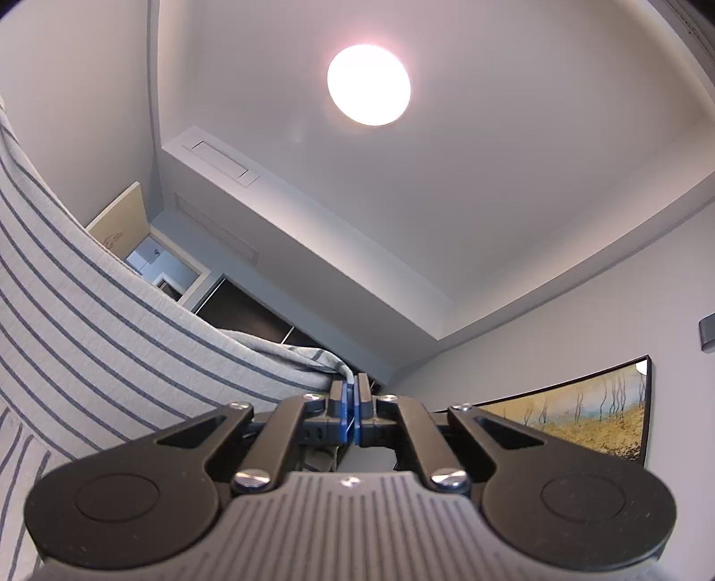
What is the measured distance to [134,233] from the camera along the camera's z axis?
8.348 feet

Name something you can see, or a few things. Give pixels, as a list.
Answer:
- striped garment (90, 322)

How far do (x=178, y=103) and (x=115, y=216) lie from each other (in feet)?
3.348

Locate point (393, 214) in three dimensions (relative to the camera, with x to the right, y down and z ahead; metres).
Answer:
(0.276, -0.591, 2.223)

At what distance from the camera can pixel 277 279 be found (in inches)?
115.41

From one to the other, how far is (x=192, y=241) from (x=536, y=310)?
2.939m

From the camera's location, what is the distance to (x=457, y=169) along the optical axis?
5.722ft

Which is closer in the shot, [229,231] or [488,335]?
[488,335]

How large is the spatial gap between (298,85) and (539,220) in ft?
5.463

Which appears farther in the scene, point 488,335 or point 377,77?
point 488,335

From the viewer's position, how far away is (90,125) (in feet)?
4.571

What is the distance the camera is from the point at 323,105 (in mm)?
1782

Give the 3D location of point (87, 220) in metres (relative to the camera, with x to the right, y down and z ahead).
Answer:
(-1.998, -0.609, 1.877)

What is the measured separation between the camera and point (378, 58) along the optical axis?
1.385m

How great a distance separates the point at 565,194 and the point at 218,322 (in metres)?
2.875

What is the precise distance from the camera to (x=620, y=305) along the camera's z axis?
3.731ft

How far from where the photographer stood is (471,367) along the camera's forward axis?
2.037 meters

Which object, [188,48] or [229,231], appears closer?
[188,48]
